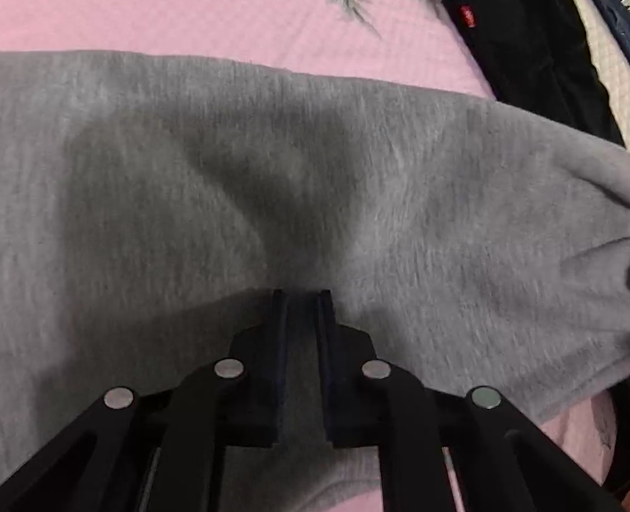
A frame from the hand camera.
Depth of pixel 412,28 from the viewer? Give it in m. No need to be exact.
About 0.23 m.
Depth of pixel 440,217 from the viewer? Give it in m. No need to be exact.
About 0.13 m.
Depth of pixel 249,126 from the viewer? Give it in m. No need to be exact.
About 0.11 m.
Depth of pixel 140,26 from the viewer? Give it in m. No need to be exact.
About 0.13 m.
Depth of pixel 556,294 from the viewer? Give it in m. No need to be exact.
About 0.14 m.
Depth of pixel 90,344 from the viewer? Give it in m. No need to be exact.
About 0.10 m.
